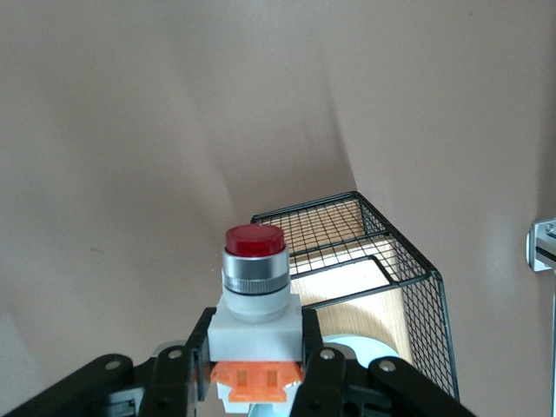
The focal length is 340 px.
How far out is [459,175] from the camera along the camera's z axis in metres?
0.477

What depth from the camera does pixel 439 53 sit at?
1.410 ft

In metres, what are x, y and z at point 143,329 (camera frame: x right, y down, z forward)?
(-0.220, 0.189, 0.538)

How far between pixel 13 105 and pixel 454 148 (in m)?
0.595

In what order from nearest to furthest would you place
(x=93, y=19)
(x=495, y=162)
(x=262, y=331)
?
(x=262, y=331), (x=93, y=19), (x=495, y=162)

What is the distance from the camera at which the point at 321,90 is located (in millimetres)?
441

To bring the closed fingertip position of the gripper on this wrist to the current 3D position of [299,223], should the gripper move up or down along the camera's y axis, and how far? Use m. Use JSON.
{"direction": "up", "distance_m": 0.047}

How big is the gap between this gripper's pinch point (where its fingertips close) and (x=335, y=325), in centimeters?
21.6

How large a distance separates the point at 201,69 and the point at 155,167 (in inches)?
5.72

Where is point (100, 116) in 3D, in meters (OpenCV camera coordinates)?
(-0.240, -0.127, 0.444)

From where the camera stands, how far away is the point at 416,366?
0.391 m

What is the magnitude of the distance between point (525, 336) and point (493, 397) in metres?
0.130

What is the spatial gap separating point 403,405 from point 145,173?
0.448m

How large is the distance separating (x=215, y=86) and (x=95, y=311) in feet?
1.285

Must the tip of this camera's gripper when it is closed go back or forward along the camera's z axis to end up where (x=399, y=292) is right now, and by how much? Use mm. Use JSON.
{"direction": "forward", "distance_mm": 189}

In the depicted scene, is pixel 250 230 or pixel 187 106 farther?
pixel 187 106

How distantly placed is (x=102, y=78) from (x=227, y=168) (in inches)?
7.68

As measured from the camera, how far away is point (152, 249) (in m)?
0.499

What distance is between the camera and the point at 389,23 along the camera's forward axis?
41.9cm

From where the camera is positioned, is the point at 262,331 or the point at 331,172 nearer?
the point at 262,331

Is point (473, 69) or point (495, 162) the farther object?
point (495, 162)

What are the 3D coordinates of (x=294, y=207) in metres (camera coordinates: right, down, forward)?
(0.020, -0.007, 0.483)

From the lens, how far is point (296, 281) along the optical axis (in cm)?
34.6

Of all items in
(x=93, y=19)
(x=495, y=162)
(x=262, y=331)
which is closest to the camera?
(x=262, y=331)

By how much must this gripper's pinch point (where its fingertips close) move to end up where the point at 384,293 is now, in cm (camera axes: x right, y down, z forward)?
(11.9, 2.3, 19.0)

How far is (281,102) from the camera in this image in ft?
1.457

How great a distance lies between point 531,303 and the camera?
542mm
